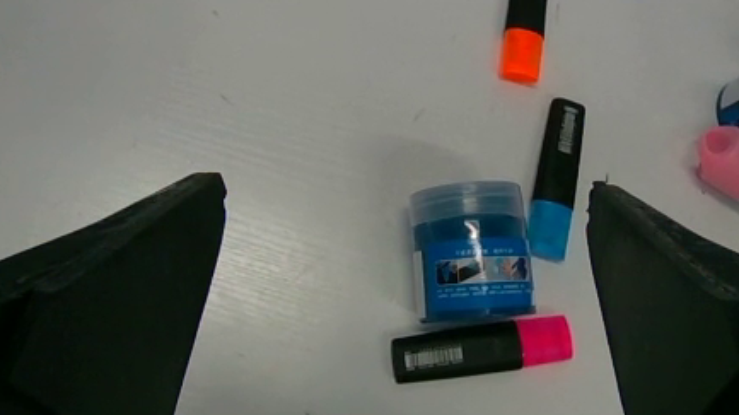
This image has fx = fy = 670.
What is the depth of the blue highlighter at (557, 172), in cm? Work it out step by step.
Real size: about 10.5 cm
Opposite edges: (543, 259), (569, 100)
Apparent size = sqrt((569 - 543)^2 + (259 - 100)^2) = 161 px
Distance = focal length * real size / apparent size = 670 * 10.5 / 161 = 43.7 cm
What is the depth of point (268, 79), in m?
0.406
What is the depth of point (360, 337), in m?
0.375
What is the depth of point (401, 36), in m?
0.437
